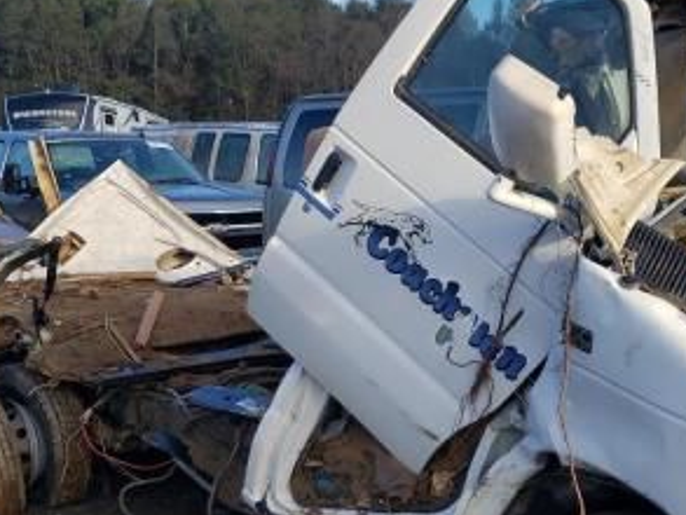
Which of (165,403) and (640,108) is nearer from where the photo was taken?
(640,108)

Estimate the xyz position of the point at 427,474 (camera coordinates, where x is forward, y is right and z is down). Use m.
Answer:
(4.38, 0.29, 0.74)

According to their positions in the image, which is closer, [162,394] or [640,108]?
[640,108]

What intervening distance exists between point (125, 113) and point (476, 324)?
93.6 feet

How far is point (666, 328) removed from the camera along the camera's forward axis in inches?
136

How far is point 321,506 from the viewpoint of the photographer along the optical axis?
466 cm

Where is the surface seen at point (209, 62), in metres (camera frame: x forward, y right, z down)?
(49.01, -4.85, -7.17)

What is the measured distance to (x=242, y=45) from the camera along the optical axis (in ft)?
157

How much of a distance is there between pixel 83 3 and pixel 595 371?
171 ft

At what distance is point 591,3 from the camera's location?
14.3ft

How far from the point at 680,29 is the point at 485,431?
1.92 metres

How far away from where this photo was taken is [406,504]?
4.40 m

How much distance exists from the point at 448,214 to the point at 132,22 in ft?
163

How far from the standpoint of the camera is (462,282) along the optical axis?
165 inches

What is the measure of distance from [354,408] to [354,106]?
1068 mm

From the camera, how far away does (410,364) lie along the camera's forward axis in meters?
4.33

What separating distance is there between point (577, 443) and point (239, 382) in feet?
8.70

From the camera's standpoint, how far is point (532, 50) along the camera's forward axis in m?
4.41

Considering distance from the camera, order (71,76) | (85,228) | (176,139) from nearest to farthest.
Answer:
(85,228) < (176,139) < (71,76)

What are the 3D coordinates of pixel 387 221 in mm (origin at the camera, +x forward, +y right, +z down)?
(4442, 154, -124)

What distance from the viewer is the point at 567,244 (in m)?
3.83

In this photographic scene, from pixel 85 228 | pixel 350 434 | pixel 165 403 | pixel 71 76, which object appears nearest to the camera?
pixel 350 434

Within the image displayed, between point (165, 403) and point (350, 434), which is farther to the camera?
point (165, 403)
